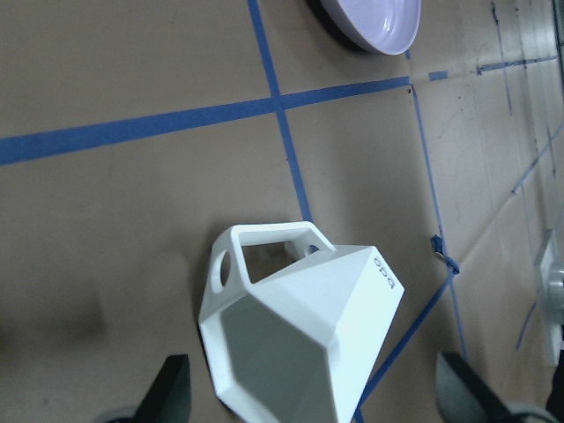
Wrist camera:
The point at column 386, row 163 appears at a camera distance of 393 millimeters.
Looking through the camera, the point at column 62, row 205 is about 167 millimeters away.
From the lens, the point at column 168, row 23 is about 215 millimeters away.
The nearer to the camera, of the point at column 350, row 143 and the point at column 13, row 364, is the point at column 13, row 364.
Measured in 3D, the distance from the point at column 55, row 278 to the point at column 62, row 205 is 29 millimeters.
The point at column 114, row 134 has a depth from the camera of 186 millimeters.
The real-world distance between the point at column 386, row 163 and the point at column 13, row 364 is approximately 331 millimeters.
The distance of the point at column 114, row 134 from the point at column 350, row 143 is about 208 millimeters.
